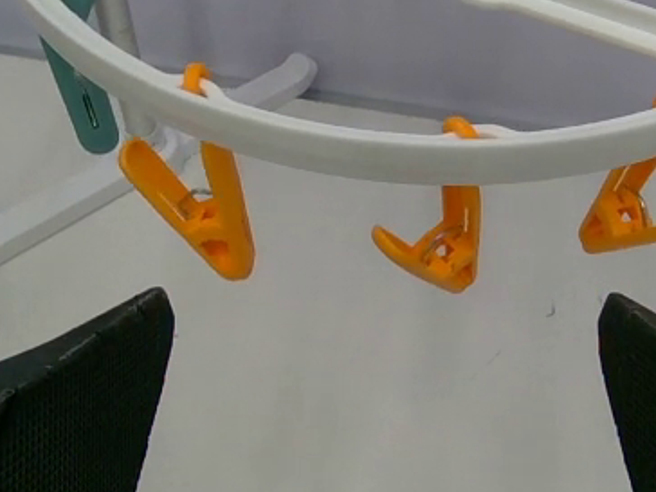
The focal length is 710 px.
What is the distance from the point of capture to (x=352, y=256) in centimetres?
56.8

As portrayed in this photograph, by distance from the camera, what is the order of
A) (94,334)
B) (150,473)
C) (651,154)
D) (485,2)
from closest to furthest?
(94,334)
(651,154)
(485,2)
(150,473)

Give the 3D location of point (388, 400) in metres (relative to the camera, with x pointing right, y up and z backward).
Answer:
(0.042, -0.107, -0.488)

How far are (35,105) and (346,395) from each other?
1.384ft

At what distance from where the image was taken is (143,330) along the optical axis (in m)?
0.138

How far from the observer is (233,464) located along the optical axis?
46.3 cm

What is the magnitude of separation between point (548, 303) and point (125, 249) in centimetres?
33.5

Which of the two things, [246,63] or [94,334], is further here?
[246,63]

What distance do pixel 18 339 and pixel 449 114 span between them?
0.427 m

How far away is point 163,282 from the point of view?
0.555m

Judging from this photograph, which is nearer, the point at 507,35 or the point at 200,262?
the point at 200,262

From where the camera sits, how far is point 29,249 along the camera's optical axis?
57.6 centimetres

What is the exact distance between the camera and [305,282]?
55.3 centimetres

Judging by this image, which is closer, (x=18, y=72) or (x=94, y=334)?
(x=94, y=334)

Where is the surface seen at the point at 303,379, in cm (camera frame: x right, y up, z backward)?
(-1.6, -9.3, -50.0)

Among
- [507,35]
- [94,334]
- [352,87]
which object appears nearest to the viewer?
[94,334]

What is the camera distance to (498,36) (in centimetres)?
62.0

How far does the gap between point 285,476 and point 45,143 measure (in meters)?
0.383

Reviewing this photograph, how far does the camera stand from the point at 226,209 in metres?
0.222

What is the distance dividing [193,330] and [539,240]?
28.5cm

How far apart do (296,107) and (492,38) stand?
19.7 cm

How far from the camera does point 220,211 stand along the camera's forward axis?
0.224m

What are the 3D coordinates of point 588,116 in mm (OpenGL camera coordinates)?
(253, 126, -660)
